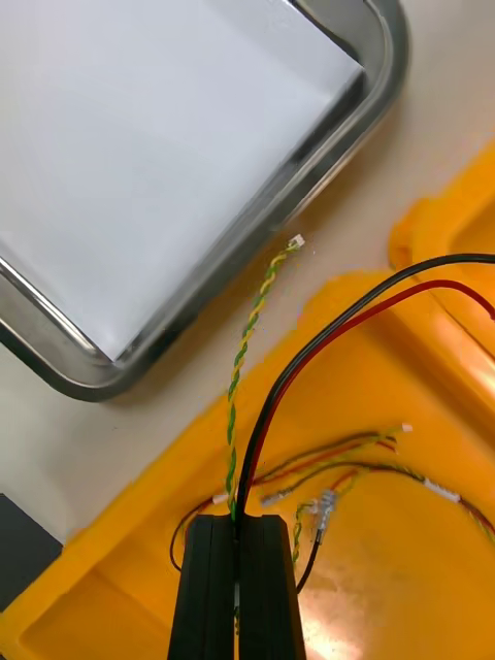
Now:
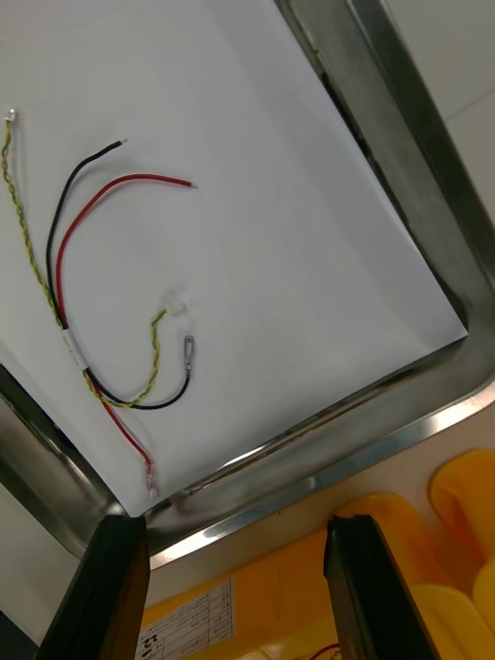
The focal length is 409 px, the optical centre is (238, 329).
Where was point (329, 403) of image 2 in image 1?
[263, 188]
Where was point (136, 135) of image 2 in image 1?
out of view
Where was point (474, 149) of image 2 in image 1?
out of view
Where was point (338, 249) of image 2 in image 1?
[228, 32]
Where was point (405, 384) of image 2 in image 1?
[322, 138]
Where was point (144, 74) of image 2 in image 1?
out of view
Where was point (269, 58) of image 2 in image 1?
out of view
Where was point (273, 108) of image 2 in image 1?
out of view
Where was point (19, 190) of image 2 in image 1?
out of view
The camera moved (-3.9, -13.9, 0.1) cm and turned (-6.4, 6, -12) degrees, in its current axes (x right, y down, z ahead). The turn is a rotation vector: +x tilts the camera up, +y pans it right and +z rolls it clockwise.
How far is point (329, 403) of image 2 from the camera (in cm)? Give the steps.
In image 1: (263, 188)
Lens distortion: small
Without the rotation = (263, 188) rotated by (6.4, -6, 12) degrees = (255, 140)
Parallax in y = 140 - 403 = -263 px
Pixels from centre = 140 - 329 = -189 px
Depth = (focal length × move down - pixels from centre × move ahead) / parallax = (409 × (-13.9) - (-189) × 0.1) / (-263) = (-5685.1 - (-18.9)) / (-263) = -5666.2 / (-263) = 21.5 cm
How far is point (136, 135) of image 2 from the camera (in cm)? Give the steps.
In image 1: out of view, so can't triangulate
Depth ≈ 18.0 cm
